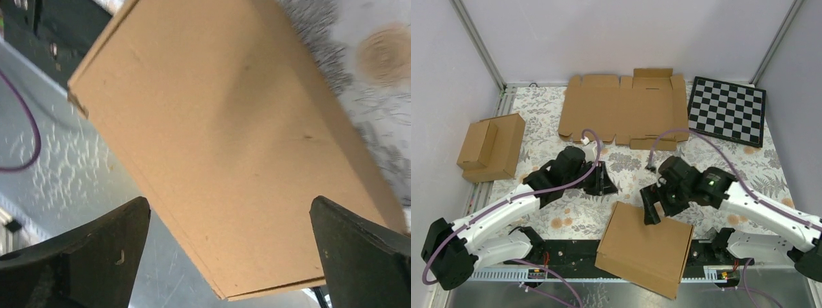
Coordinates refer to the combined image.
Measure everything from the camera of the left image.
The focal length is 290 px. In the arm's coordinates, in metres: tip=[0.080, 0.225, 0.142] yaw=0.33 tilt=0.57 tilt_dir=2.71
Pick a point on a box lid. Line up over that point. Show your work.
Box lid: pixel (226, 120)
Where the gripper would land: (274, 145)
Gap right in the image ≈ -0.037 m
Gap up in the image ≈ 0.013 m
Image right, in the arm's axes = (cos(yaw), sin(yaw)) = (cos(0.33), sin(0.33)) = (0.946, 0.324)
Image up, in the arm's axes = (-sin(yaw), cos(yaw)) = (-0.324, 0.946)
Move = gap right × image right + gap up × image up = -0.037 × (0.946, 0.324) + 0.013 × (-0.324, 0.946) = (-0.039, 0.000) m
Goal = tip + move = (0.080, 0.225) + (-0.039, 0.000) = (0.041, 0.225) m
Length of the move = √((-0.039)² + 0.000²) = 0.039 m
Already lined up (within 0.02 m)? 0.039 ≥ 0.02, so no
